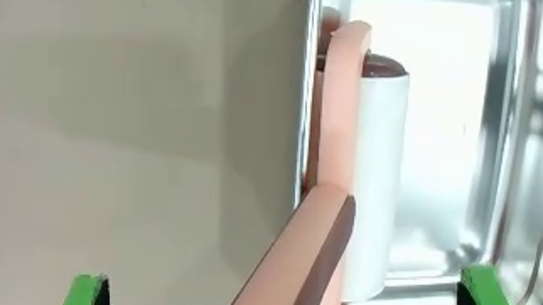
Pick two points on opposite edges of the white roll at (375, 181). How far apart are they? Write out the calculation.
Real size: about 10.5 cm
Edge pixels: (365, 299), (387, 57)
Size in the image = sqrt((387 - 365)^2 + (299 - 57)^2) = 243 px
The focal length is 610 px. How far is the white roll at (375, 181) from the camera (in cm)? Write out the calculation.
Distance from the camera = focal length * real size / size in the image = 610 * 10.5 / 243 = 26.4 cm
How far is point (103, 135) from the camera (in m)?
0.275
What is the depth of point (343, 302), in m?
0.257
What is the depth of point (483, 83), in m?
0.289
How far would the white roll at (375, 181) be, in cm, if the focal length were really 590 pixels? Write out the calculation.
Distance from the camera = focal length * real size / size in the image = 590 * 10.5 / 243 = 25.5 cm
